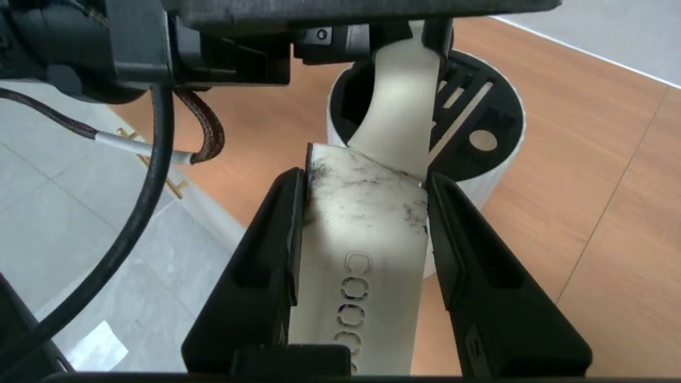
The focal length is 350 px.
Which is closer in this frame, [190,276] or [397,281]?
[397,281]

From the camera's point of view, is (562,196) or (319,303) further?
(562,196)

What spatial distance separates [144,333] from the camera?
1216mm

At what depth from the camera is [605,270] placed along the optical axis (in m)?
0.397

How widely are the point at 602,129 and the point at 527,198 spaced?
188 millimetres

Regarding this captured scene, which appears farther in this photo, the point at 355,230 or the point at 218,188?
the point at 218,188

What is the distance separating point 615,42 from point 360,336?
2.325ft

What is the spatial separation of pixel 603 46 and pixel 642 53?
0.180 feet

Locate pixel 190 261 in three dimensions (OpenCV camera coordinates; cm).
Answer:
(-56.6, 27.4, 132.8)

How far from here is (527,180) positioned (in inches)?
18.41

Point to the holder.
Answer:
[492, 160]

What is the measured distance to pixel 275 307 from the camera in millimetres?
76

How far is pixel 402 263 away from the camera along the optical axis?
115 mm

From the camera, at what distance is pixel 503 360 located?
67 mm

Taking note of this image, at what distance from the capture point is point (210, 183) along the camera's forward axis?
497mm

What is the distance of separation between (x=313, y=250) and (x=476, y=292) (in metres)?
0.054

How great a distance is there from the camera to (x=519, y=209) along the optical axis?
445 millimetres

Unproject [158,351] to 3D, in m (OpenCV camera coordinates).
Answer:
(-0.618, 0.555, 1.179)
